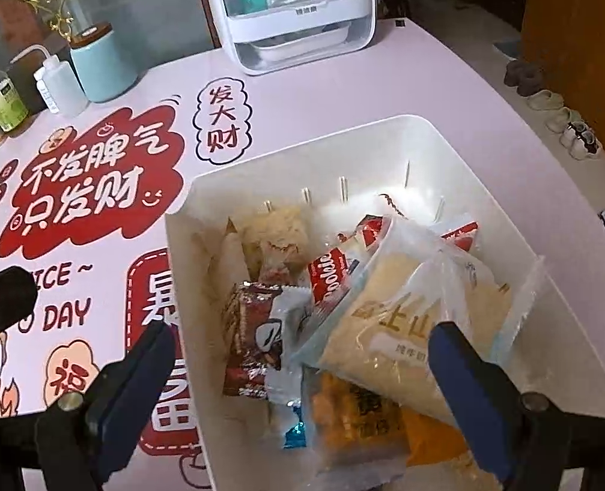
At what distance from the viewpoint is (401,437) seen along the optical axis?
20.3 cm

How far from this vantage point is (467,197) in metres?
0.279

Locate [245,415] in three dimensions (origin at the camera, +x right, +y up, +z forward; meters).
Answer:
(-0.044, -0.132, 0.262)

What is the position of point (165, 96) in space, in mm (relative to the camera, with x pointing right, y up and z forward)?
(-235, 253, 560)

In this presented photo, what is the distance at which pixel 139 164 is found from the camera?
1.515 feet

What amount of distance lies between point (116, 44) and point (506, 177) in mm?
662

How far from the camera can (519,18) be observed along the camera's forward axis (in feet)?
6.580

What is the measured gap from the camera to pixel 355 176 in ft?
1.153

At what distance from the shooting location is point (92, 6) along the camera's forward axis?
53.2cm

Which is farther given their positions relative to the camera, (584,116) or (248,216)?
(584,116)

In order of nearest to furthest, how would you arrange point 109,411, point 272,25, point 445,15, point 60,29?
point 109,411
point 272,25
point 60,29
point 445,15

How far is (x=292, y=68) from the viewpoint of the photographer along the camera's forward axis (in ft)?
1.817

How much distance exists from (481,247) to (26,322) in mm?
480

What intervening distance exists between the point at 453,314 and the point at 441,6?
3.160 m

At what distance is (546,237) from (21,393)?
58.2cm

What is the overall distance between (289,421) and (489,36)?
9.043 feet

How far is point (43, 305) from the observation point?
0.349m

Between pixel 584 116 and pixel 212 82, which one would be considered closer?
pixel 212 82

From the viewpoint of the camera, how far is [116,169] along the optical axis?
46.5cm

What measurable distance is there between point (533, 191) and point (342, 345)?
30.6cm

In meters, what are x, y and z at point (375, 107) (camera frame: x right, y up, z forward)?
(0.101, 0.188, 0.470)

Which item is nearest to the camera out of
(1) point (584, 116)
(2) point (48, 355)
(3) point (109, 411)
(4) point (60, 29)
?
(3) point (109, 411)

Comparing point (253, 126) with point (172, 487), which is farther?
point (253, 126)
